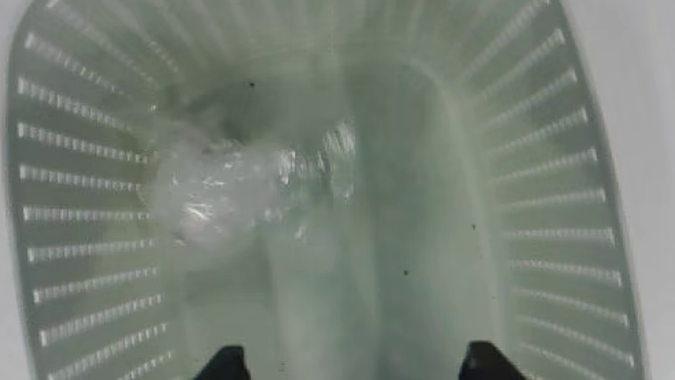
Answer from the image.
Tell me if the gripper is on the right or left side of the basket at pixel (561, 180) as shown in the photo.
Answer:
Left
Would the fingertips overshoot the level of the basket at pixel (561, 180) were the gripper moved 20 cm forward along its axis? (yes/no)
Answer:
Yes
